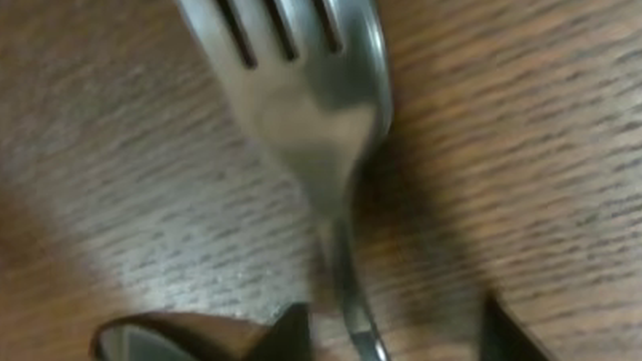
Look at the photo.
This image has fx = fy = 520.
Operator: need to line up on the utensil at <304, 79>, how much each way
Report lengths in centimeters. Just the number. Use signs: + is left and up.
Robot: (1.2, 4.8)
